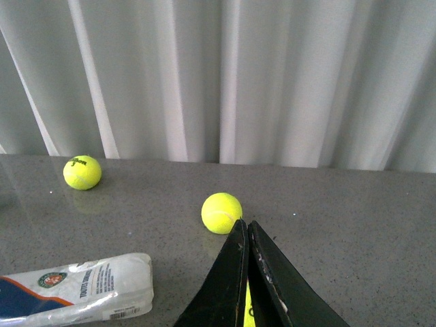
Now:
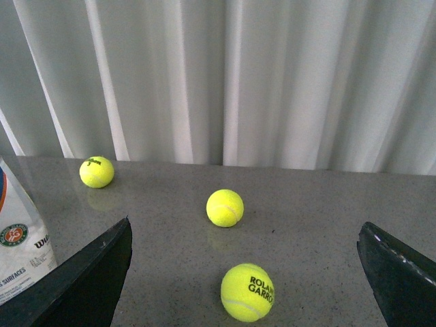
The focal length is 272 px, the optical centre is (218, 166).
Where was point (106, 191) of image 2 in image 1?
[93, 193]
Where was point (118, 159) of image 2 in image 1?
[107, 156]
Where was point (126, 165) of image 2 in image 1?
[115, 163]
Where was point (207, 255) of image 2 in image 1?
[202, 267]
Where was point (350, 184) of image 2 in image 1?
[355, 183]
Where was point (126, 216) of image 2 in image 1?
[114, 222]
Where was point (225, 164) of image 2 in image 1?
[221, 162]
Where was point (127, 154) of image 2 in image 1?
[116, 152]
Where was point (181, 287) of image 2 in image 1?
[173, 305]
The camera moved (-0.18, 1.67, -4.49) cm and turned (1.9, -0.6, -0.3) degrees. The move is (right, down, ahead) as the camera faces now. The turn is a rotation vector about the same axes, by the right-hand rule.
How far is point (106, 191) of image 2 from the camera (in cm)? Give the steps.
Match in image 1: (93, 193)
Lens distortion: small
Corrected for the turn = (93, 193) rotated by (-1.9, 0.6, 0.3) degrees = (96, 201)
Parallax in x = 96 - 106 = -10 px
Pixels from centre = 96 - 218 = -122 px
Depth = (focal length · move right - pixels from centre · move ahead) / parallax = (272 · (-0.18) - (-122) · (-4.49)) / (-10) = (-48.96 - 547.78) / (-10) = -596.74 / (-10) = 59.7 cm
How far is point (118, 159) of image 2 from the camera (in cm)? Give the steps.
Match in image 1: (107, 156)
Lens distortion: small
Corrected for the turn = (107, 156) rotated by (-1.9, 0.6, 0.3) degrees = (110, 164)
Parallax in x = 110 - 118 = -8 px, too small to triangulate
Estimated depth ≈ 70.6 cm
